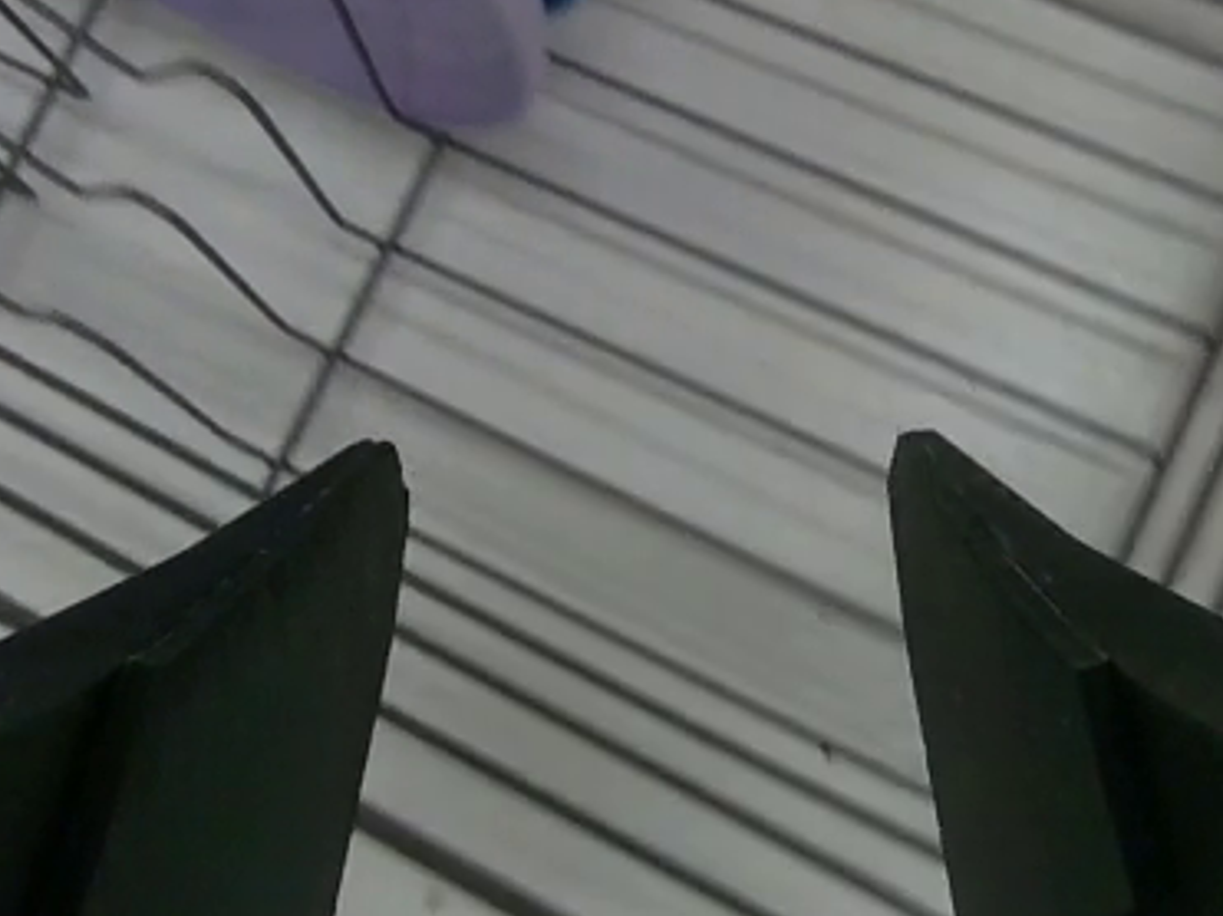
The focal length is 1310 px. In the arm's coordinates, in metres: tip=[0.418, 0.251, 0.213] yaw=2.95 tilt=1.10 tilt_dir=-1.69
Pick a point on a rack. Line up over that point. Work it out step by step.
Rack: pixel (1020, 47)
Where the gripper would land: (784, 528)
Offset right in the picture ≈ 0.064 m
Offset up in the picture ≈ 0.119 m
Picture right, in the arm's axes = (cos(yaw), sin(yaw)) = (cos(2.95), sin(2.95)) = (-0.982, 0.190)
Picture up, in the arm's axes = (-sin(yaw), cos(yaw)) = (-0.190, -0.982)
Move = offset right × picture right + offset up × picture up = 0.064 × (-0.982, 0.190) + 0.119 × (-0.190, -0.982) = (-0.085, -0.105) m
Goal = tip + move = (0.418, 0.251) + (-0.085, -0.105) = (0.333, 0.146) m
Distance to move = √((-0.085)² + (-0.105)²) = 0.135 m
Already lined up (within 0.02 m)? 0.135 ≥ 0.02, so no
